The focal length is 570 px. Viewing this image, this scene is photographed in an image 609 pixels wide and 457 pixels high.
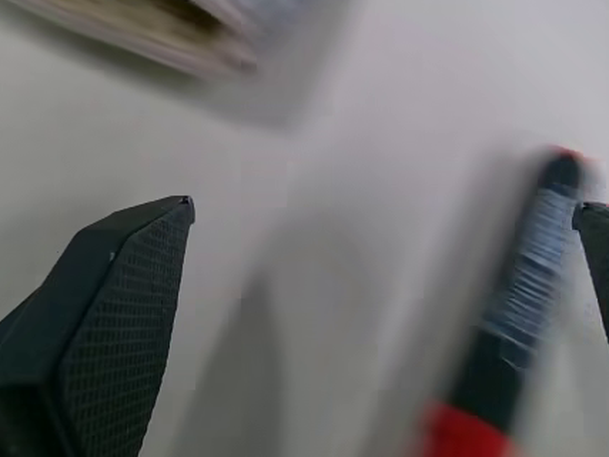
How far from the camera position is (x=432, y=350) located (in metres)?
0.12

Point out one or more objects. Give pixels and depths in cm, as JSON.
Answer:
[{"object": "slim black-barrelled red marker", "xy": [505, 343], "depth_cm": 11.7}]

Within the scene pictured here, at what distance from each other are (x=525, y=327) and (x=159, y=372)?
76 mm

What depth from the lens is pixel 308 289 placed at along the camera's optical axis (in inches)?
4.87

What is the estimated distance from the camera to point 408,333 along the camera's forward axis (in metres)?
0.12

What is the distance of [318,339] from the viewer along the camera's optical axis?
4.68 inches

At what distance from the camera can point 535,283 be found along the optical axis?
0.416 ft

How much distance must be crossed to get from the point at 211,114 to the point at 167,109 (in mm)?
11

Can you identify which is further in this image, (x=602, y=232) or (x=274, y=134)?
(x=274, y=134)

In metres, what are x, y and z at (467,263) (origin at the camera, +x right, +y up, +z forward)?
(0.040, -0.008, 0.137)

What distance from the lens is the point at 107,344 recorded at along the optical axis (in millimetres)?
69

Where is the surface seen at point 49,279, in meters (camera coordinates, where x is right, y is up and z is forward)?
(-0.030, -0.006, 0.069)

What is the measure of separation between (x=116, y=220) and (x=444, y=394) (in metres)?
0.07

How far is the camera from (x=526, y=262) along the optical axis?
0.427 feet

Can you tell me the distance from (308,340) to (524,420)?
4.6 cm

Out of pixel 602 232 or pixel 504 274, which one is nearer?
pixel 602 232

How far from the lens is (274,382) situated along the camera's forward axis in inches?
4.47
